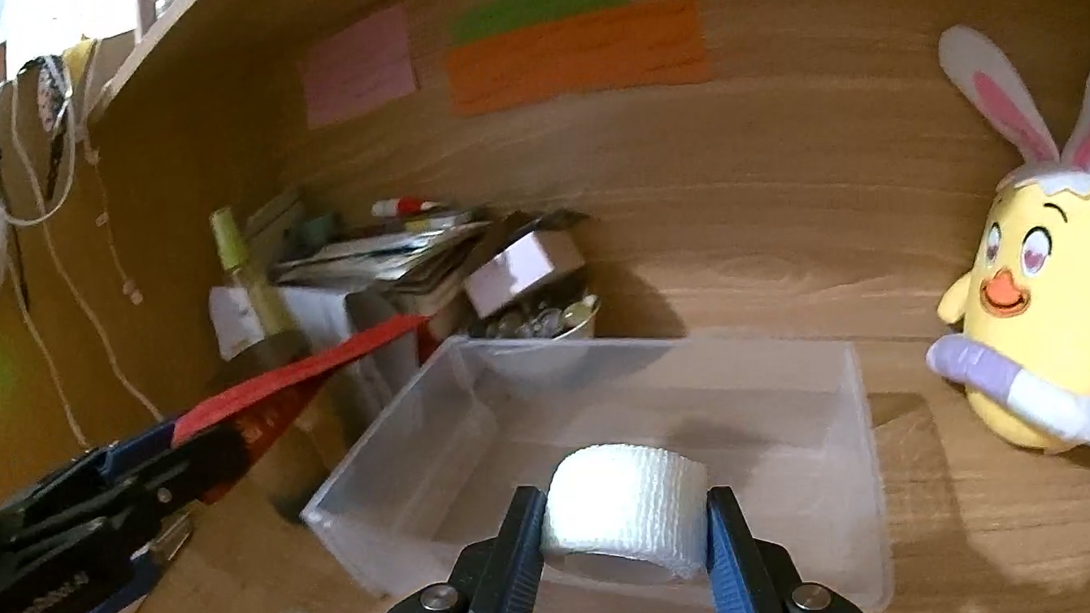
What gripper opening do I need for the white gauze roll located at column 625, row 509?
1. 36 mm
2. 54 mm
1. 36 mm
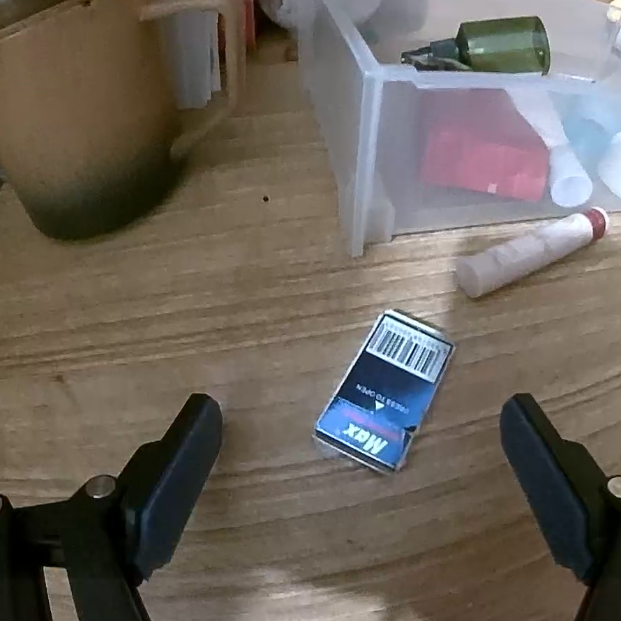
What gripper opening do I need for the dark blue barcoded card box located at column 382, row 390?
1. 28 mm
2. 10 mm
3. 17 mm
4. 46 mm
1. 28 mm
